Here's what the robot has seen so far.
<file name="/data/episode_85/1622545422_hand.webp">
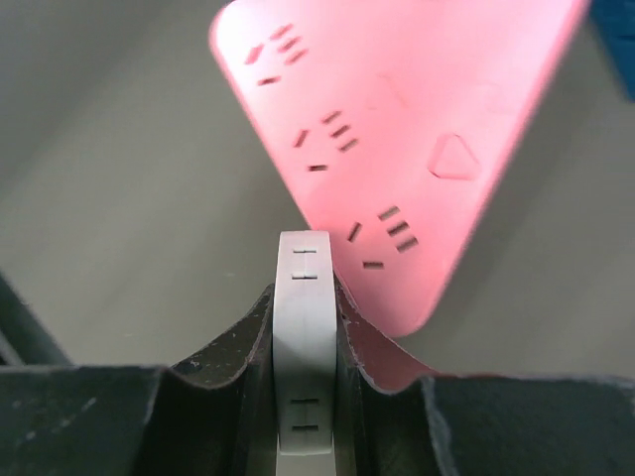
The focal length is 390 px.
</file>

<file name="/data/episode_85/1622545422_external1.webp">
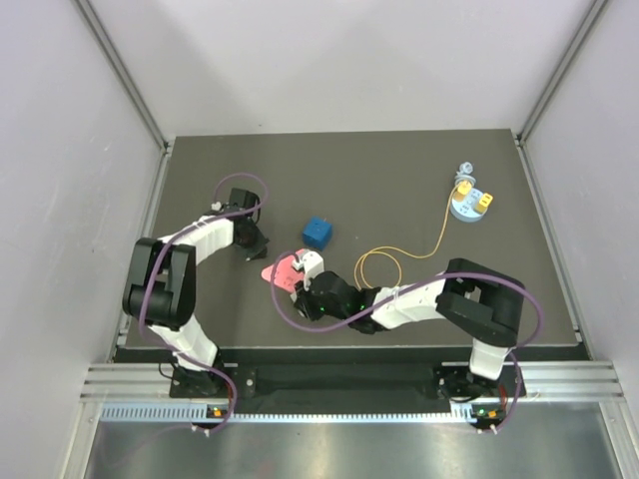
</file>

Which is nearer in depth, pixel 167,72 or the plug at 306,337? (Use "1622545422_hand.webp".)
The plug at 306,337
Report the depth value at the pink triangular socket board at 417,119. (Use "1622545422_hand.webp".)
5.2 in
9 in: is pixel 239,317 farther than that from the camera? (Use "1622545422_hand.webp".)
No
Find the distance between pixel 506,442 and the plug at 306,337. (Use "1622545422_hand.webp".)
2.6 in
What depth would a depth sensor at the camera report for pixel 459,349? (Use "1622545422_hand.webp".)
6.3 in
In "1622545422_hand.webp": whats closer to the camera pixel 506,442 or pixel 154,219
Pixel 506,442
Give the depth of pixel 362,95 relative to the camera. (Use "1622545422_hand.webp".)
5.5 in
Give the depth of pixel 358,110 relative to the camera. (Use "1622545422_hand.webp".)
5.5 in
